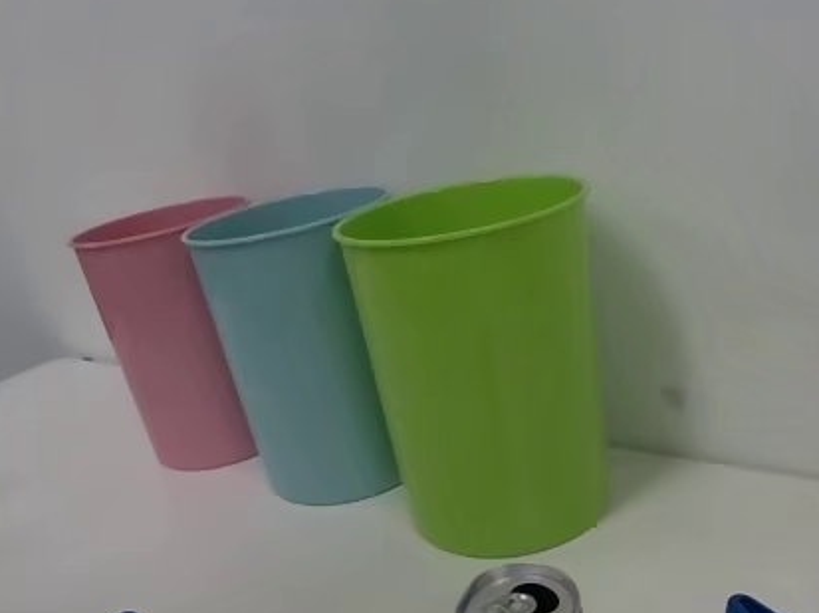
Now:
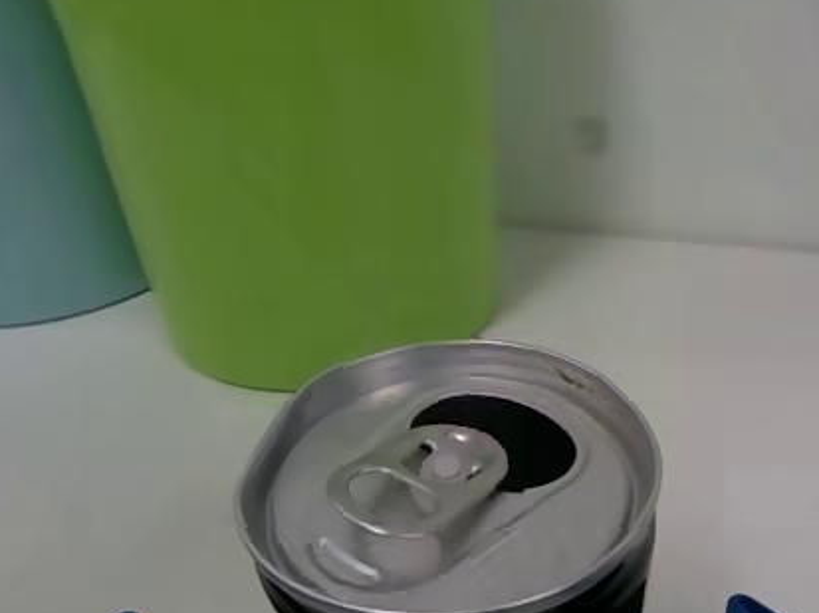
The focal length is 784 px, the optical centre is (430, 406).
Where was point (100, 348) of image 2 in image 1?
[374, 519]
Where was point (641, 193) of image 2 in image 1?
[708, 434]
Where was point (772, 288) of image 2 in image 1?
[783, 505]
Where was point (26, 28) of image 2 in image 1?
[353, 353]
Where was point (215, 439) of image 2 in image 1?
[437, 579]
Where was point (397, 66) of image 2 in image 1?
[539, 398]
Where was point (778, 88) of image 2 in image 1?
[786, 380]
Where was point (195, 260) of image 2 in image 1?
[433, 483]
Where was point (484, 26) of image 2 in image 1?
[589, 368]
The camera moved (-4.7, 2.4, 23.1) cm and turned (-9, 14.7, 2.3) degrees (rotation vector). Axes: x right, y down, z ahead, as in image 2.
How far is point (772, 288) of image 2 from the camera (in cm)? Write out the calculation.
In image 1: (783, 505)
Lens distortion: small
Corrected for the turn = (783, 505) rotated by (9, -14.7, -2.3) degrees = (561, 369)
Disparity in x = 561 - 772 = -211 px
Pixels from centre = 561 - 430 = 131 px
Depth = (focal length * move right - pixels from centre * move ahead) / disparity = (784 * (-4.7) - 131 * 23.1) / (-211) = (-3684.8 - 3026.1) / (-211) = -6710.9 / (-211) = 31.8 cm
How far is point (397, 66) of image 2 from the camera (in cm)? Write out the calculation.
In image 1: (539, 398)
Lens distortion: small
Corrected for the turn = (539, 398) rotated by (9, -14.7, -2.3) degrees = (334, 273)
Disparity in y = 273 - 66 = 207 px
Pixels from centre = 273 - 406 = -133 px
Depth = (focal length * move down - pixels from centre * move ahead) / disparity = (784 * 2.4 - (-133) * 23.1) / 207 = (1881.6 - (-3072.3)) / 207 = 4953.9 / 207 = 23.9 cm
